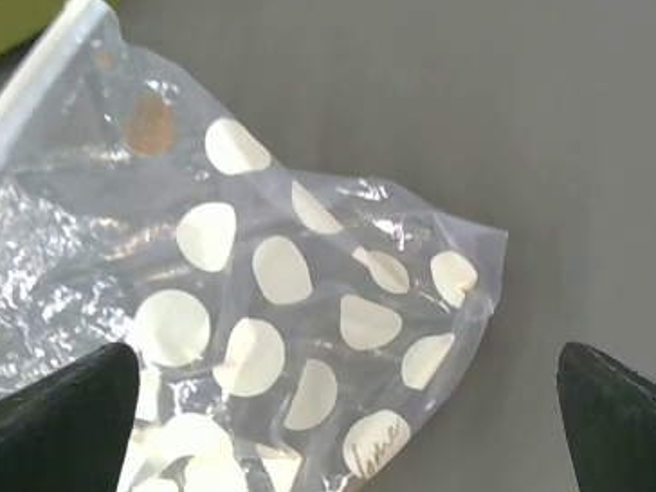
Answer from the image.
Comparing how far the bag at (282, 382) and the surface at (550, 246) are from the camera, the farther is the surface at (550, 246).
Comparing how far the surface at (11, 150) and the surface at (523, 161) are from the camera, the farther is the surface at (523, 161).
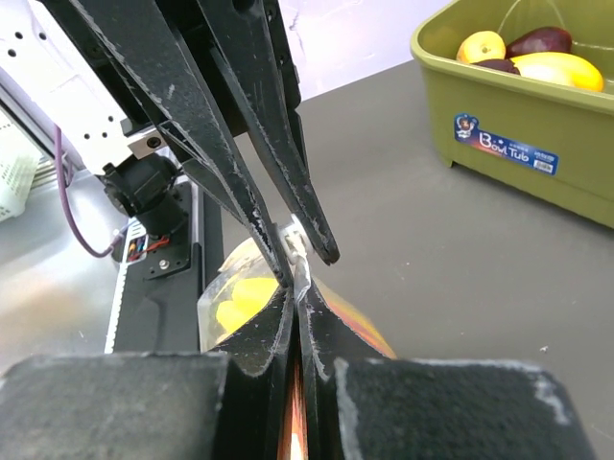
Comparing how far the surface at (433, 246) and the surface at (236, 185) are from the camera, the farther is the surface at (433, 246).
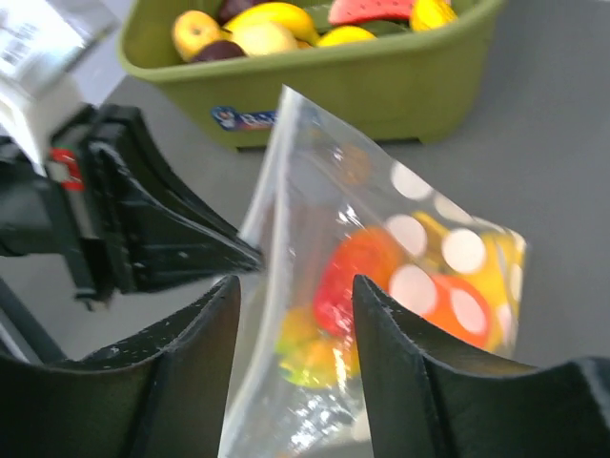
Comparing how far the surface at (437, 249) and the surface at (391, 352) are from the camera, the farther is the surface at (437, 249).
